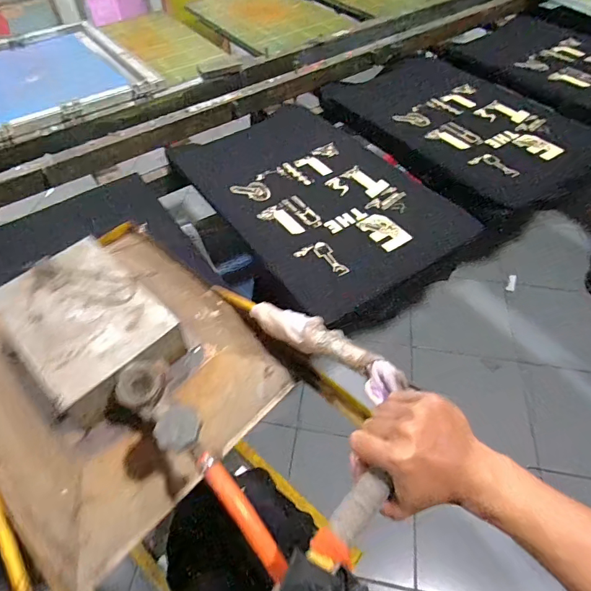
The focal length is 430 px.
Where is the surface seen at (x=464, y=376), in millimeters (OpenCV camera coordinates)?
(763, 367, 2026)

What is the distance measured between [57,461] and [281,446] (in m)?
1.098

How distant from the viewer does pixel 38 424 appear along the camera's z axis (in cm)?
49.8

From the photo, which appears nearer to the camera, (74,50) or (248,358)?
(248,358)

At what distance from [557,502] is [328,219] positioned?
0.611 metres

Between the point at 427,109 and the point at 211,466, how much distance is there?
40.42 inches

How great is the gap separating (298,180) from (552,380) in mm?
1358

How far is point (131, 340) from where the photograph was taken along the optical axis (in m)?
0.482

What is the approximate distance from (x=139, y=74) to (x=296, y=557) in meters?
1.220

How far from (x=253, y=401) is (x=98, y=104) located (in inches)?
36.24

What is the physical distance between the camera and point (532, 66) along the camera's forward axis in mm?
1279

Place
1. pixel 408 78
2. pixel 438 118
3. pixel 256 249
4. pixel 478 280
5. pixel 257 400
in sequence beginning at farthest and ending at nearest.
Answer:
1. pixel 478 280
2. pixel 408 78
3. pixel 438 118
4. pixel 256 249
5. pixel 257 400

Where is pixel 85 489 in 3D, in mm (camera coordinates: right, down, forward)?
(-228, 210, 469)

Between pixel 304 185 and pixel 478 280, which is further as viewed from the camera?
pixel 478 280

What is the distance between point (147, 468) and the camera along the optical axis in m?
0.499

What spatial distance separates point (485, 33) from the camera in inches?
54.76

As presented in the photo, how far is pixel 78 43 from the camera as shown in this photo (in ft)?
4.639

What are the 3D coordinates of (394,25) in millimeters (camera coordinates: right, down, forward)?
(326, -896, 1422)

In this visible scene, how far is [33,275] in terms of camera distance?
0.528 meters

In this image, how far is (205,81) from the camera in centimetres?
114.0

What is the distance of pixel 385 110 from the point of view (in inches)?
47.82

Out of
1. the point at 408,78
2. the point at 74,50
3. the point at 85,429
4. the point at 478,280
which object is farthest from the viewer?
the point at 478,280
